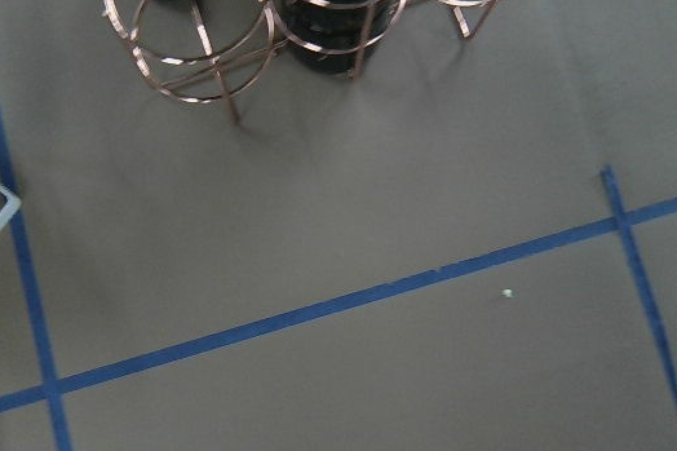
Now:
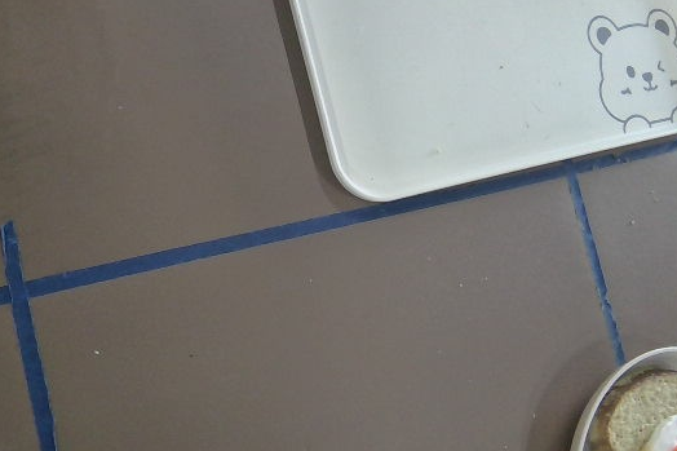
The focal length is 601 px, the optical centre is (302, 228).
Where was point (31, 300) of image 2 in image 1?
[633, 227]
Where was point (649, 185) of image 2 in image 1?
out of view
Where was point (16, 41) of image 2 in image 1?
[591, 21]
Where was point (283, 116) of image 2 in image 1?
out of view
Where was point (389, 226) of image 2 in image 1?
out of view
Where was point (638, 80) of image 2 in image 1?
out of view
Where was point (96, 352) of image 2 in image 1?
out of view
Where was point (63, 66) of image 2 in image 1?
[629, 36]
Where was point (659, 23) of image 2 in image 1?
out of view
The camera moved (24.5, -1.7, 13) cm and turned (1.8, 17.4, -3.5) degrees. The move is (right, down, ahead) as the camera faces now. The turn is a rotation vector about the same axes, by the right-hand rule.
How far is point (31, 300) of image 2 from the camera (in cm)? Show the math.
In image 1: (633, 227)
Lens distortion: small
Without the rotation = (633, 227) rotated by (-1.8, -17.4, 3.5) degrees = (423, 258)
Parallax in x = 423 - 31 = 392 px
Pixels from centre = 423 - 302 = 121 px
Depth = (focal length * move right - pixels from centre * move ahead) / parallax = (601 * 24.5 - 121 * 13) / 392 = (14724.5 - 1573) / 392 = 13151.5 / 392 = 33.5 cm
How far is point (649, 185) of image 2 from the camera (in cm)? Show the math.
In image 1: out of view, so can't triangulate
Depth by eye ~ 49.7 cm
